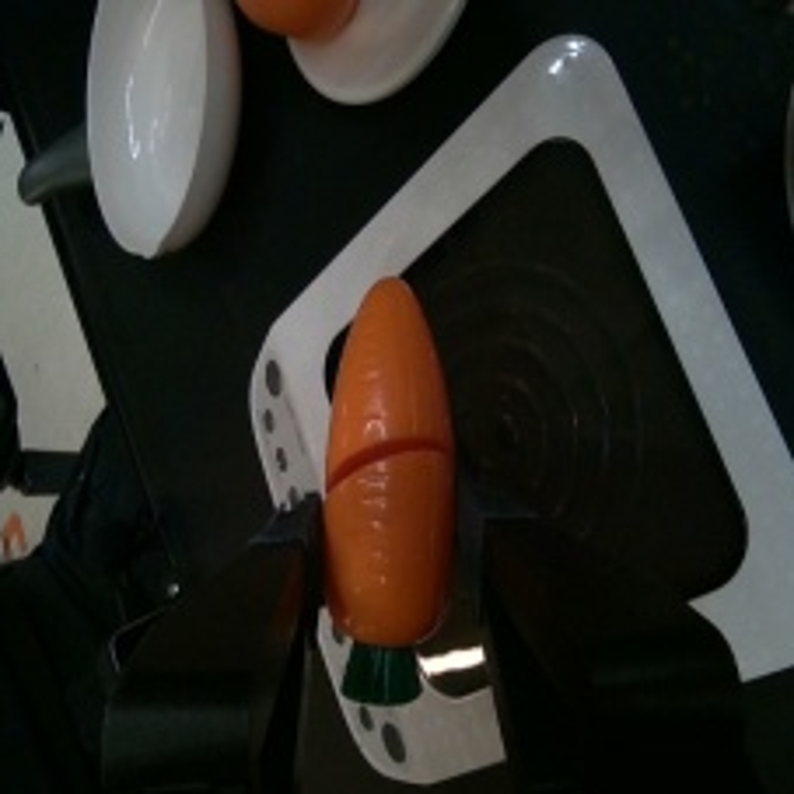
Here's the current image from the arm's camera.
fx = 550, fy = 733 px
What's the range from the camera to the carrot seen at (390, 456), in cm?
13.3 centimetres
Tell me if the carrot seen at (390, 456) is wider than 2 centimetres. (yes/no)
Yes
